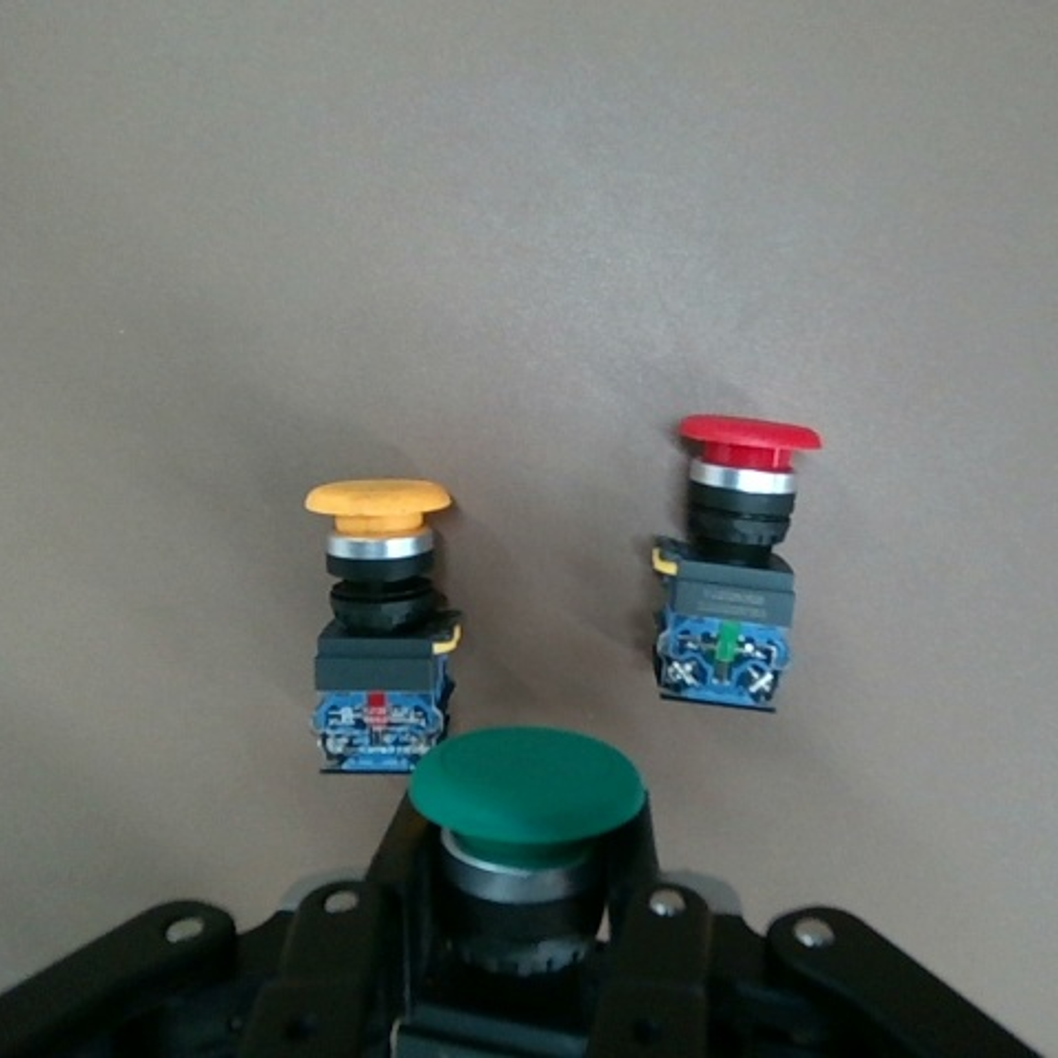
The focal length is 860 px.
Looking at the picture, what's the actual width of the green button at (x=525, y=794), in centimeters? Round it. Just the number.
4
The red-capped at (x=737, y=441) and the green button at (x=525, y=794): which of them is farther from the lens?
red-capped
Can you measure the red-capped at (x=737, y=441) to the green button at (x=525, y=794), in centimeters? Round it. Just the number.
11
